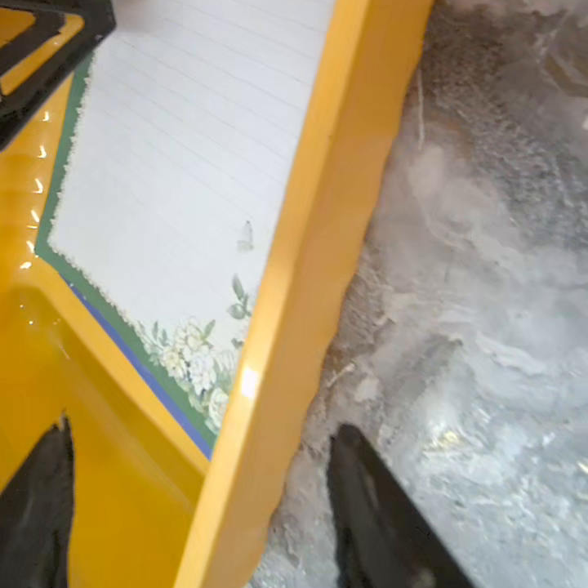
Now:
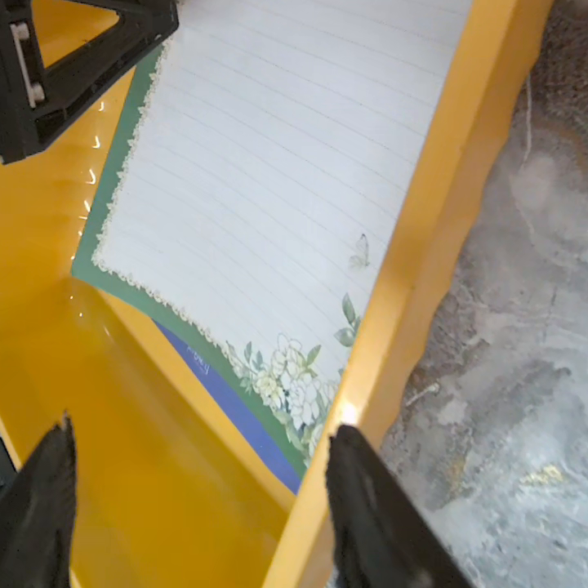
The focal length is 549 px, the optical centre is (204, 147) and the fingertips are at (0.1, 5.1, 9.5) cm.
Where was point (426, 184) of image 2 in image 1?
[302, 174]
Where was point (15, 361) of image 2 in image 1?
out of view
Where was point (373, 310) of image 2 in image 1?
[262, 290]
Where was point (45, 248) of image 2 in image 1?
out of view
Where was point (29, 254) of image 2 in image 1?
out of view
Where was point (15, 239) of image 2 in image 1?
out of view
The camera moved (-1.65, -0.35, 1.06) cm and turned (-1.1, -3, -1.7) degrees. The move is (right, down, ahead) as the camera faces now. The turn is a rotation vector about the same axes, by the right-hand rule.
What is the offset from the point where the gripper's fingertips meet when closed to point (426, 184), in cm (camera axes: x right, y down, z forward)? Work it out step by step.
In image 1: (302, 174)
Lens distortion: small
Without the rotation = (302, 174) rotated by (1.1, 3, 1.7) degrees = (331, 167)
Shift in x = 331 − 426 = -95 px
Pixels from centre = 331 − 204 = 127 px
Depth = (focal length × move right − pixels from centre × move ahead) ÷ shift = (549 × (-1.65) − 127 × 1.06) ÷ (-95) = (-905.85 − 134.62) ÷ (-95) = -1040.47 ÷ (-95) = 11.0 cm
Right of the camera = (x − centre x) × depth ÷ focal length = (426 − 204) × 11.0 ÷ 549 = 4.4 cm
Down from the camera = (y − centre y) × depth ÷ focal length = (184 − 147) × 11.0 ÷ 549 = 0.7 cm
From the fingertips = (right, down, depth) − fingertips = (4.4, 0.7, 11.0) − (0.1, 5.1, 9.5) = (4.3, -4.4, 1.5) cm
Between the fingers? no
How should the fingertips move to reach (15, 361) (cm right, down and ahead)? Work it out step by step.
In image 1: out of view, so can't triangulate
Depth by eye ≈ 30.5 cm
Right of the camera ≈ -10.5 cm
Down from the camera ≈ 11.1 cm
From the fingertips = (right, down, depth) − fingertips = (-10.5, 11.1, 30.5) − (0.1, 5.1, 9.5) = (-10.6, 6.0, 21.0) cm
Between the fingers? no
